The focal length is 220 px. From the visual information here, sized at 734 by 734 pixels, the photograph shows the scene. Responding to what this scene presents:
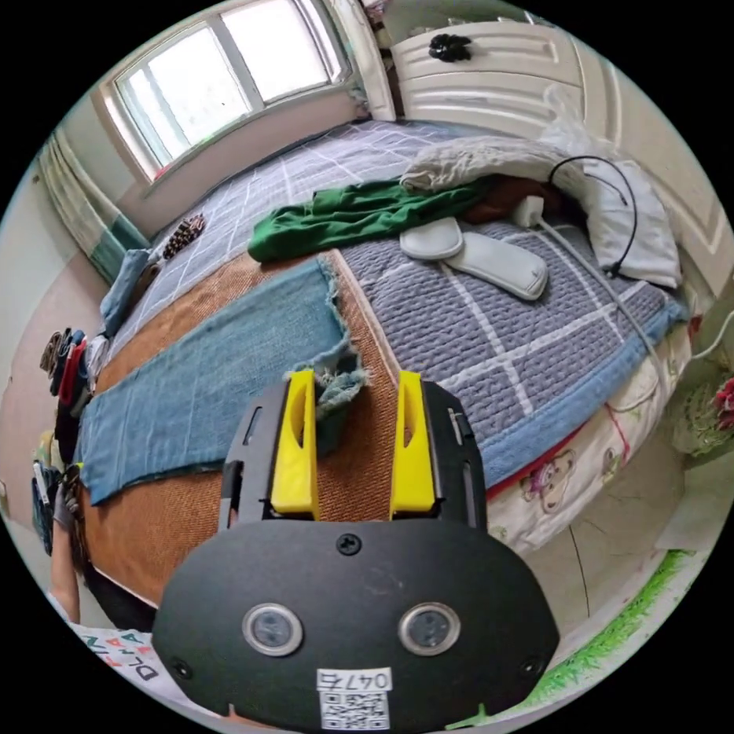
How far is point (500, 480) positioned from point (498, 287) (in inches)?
10.28

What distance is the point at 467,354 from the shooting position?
251 mm

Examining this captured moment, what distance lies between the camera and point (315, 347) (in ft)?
0.974

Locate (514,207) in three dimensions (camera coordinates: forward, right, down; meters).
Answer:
(0.312, 0.290, -0.319)

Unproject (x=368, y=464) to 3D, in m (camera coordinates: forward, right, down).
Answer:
(0.221, 0.002, 0.104)

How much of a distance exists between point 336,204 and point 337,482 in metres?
0.502

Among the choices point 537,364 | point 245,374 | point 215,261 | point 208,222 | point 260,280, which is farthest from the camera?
point 208,222

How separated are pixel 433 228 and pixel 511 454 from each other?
0.366 m

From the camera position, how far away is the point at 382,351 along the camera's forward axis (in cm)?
27.4

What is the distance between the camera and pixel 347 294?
0.333 m

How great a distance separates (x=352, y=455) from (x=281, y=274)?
35.7 centimetres

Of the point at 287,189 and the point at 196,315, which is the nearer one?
the point at 196,315

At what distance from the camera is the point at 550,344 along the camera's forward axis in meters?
0.227

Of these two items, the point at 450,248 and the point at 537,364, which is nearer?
the point at 537,364

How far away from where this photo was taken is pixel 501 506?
0.180m

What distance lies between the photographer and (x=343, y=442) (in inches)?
9.39

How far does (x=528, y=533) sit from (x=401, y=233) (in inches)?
18.94

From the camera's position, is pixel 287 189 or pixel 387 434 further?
pixel 287 189

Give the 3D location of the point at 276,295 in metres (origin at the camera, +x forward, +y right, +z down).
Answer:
(0.367, -0.163, -0.129)

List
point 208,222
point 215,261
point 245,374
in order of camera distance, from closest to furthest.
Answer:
point 245,374 → point 215,261 → point 208,222

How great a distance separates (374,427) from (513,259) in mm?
327

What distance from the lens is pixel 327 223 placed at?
0.392m

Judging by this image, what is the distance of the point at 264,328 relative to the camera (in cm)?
33.9
